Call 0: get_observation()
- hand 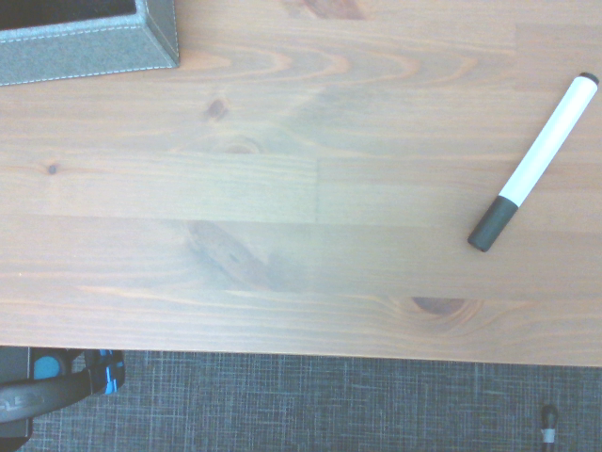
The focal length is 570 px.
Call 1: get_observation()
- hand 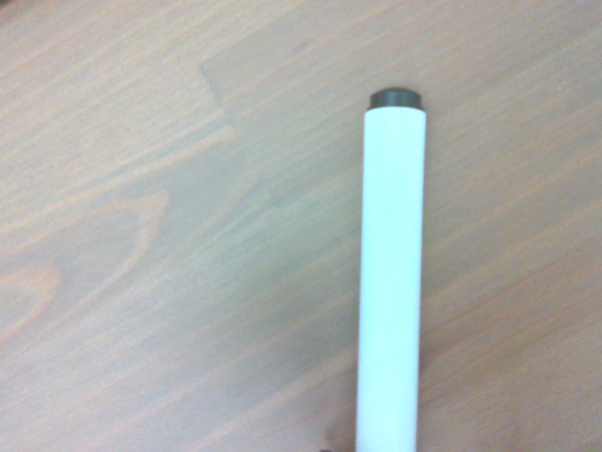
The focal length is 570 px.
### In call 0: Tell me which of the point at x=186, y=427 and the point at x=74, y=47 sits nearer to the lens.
point at x=74, y=47

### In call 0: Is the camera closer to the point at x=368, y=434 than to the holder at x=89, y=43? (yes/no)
No.

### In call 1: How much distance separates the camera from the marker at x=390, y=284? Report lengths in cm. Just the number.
13.7

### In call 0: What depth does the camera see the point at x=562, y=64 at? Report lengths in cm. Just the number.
36.9

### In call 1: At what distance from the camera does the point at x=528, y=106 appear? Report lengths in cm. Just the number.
14.9

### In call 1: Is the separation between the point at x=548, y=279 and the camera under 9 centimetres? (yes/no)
No.

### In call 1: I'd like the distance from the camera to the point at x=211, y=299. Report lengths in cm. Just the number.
15.4

